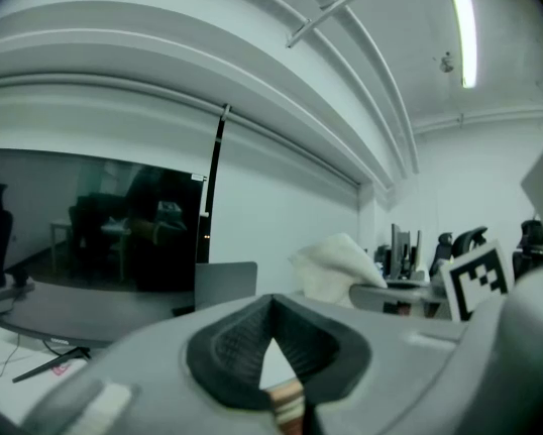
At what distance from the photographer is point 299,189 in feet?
2.90

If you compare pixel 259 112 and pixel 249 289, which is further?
pixel 259 112

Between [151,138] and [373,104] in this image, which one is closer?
[151,138]

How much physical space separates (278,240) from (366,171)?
100.5 centimetres

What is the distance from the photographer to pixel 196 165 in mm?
534

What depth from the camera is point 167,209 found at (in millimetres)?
207

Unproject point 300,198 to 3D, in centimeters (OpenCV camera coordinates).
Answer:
(17.0, -11.3, 89.0)

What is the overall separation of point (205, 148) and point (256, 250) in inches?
19.88

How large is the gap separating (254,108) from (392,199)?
1.97 meters

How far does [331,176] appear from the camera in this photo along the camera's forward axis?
1.11 m

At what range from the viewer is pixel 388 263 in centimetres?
71.2

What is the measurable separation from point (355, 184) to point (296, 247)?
95.5cm

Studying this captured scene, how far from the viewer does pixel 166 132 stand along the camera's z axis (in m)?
0.45

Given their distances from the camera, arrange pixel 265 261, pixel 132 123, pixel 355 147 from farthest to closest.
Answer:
pixel 355 147
pixel 265 261
pixel 132 123

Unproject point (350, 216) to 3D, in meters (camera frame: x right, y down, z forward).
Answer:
(0.730, -0.011, 1.329)

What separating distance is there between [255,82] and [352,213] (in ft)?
4.25

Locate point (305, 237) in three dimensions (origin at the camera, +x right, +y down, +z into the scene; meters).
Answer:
(0.209, 0.124, 0.924)

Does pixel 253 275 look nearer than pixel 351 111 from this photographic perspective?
Yes

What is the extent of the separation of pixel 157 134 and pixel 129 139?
103mm

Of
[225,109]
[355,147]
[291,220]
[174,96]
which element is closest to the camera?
[174,96]

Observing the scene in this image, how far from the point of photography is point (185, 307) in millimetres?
226

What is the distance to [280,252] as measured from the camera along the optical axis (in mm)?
797

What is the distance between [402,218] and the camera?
1.58 meters
